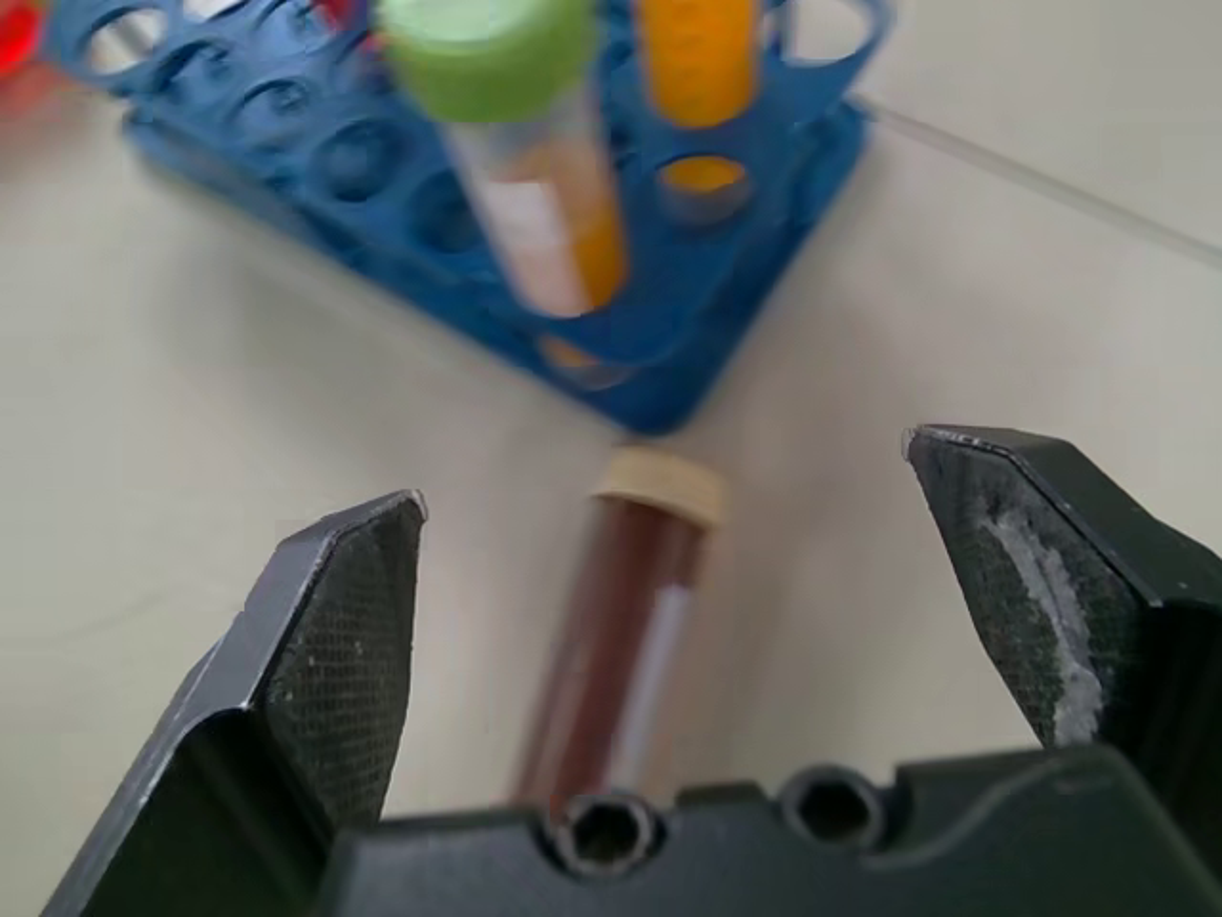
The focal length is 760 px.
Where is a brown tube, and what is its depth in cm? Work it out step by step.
Pixel: (621, 633)
Edges: (563, 617), (675, 651)
Size in the image = sqrt((675 - 563)**2 + (651 - 617)**2) = 117 px
Real size ~ 2.9 cm
Depth = focal length * real size / size in the image = 760 * 2.9 / 117 = 18.8 cm
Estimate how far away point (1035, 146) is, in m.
0.240
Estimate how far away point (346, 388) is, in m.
0.229
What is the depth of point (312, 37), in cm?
22.8
